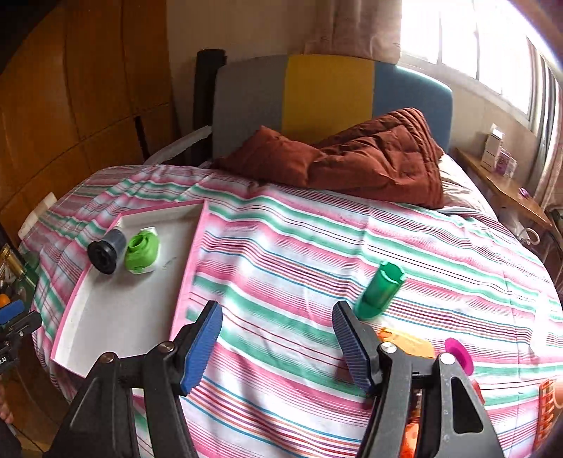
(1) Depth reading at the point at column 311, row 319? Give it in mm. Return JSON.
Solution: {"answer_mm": 222}
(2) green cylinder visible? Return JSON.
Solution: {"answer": true}
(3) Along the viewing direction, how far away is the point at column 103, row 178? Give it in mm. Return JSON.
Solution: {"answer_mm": 580}
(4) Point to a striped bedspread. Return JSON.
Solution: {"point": [299, 232]}
